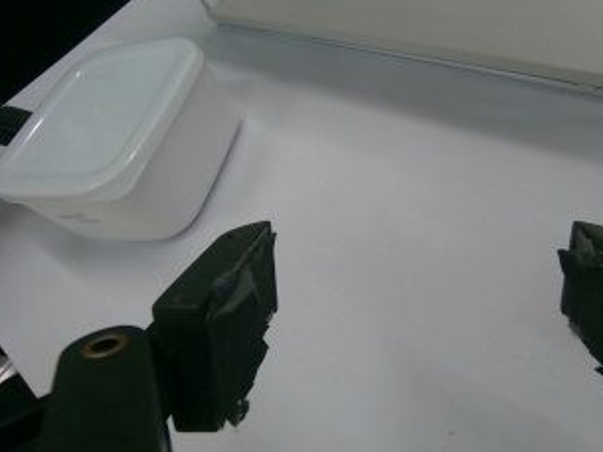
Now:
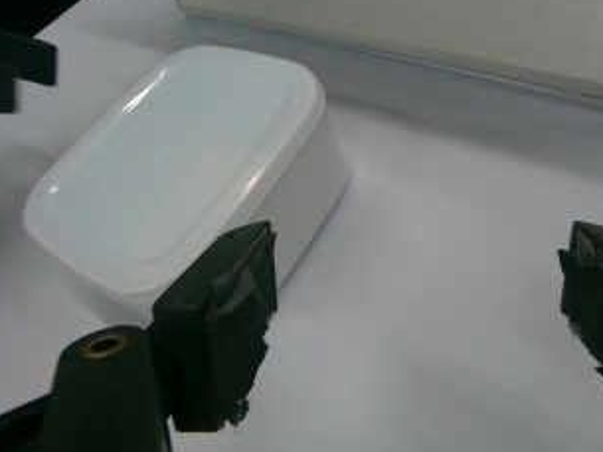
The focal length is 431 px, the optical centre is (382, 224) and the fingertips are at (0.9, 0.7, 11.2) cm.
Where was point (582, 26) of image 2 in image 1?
[593, 23]
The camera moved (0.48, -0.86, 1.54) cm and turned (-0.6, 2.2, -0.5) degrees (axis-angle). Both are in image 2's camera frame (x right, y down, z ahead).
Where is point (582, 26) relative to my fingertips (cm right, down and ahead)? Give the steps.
In image 1: (593, 23)
Lens distortion: small
With the camera's turn undone = (593, 23) rotated by (0.6, -2.2, 0.5) degrees = (576, 23)
Shift in x = 576 - 582 = -6 px, too small to triangulate
Depth: about 23.4 cm
Right of the camera: about 10.9 cm
Down from the camera: about -10.9 cm
From the fingertips = (right, down, depth) - fingertips = (10.9, -10.9, 23.4) - (0.9, 0.7, 11.2) = (10.0, -11.6, 12.2) cm
Between the fingers? no
